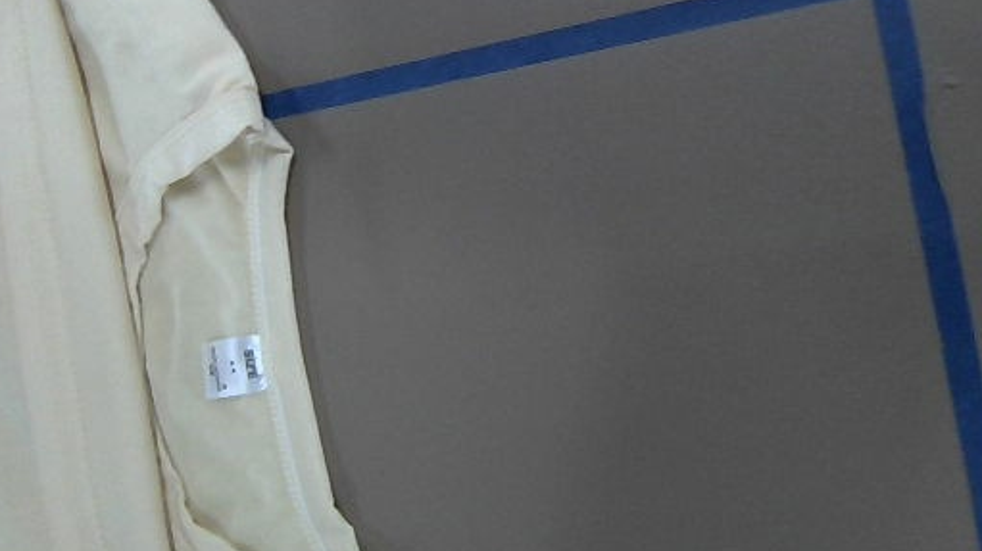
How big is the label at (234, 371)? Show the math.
Real size ≈ 2.0 cm
Edges: (230, 339), (237, 396)
Size in the image = √((237 - 230)² + (396 - 339)²) = 57 px
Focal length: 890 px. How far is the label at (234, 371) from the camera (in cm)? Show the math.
Distance = focal length · real size / size in the image = 890 · 2.0 / 57 = 31.2 cm
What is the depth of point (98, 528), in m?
0.33
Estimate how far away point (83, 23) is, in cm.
33.9
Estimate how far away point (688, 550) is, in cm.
28.1
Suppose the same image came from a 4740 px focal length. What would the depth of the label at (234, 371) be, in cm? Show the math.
Distance = focal length · real size / size in the image = 4740 · 2.0 / 57 = 166.3 cm
